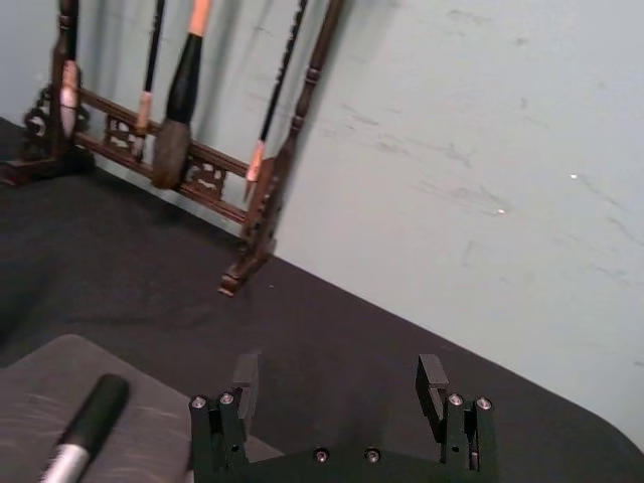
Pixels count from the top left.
Input: How much distance separates the camera from the marker cap seen at (86,428)?
Output: 204 millimetres
Input: What gripper opening do I need for the marker cap seen at (86,428)?
Output: 20 millimetres
Input: What is the real-world size of the marker cap seen at (86,428) at its longest?
Output: 41 millimetres
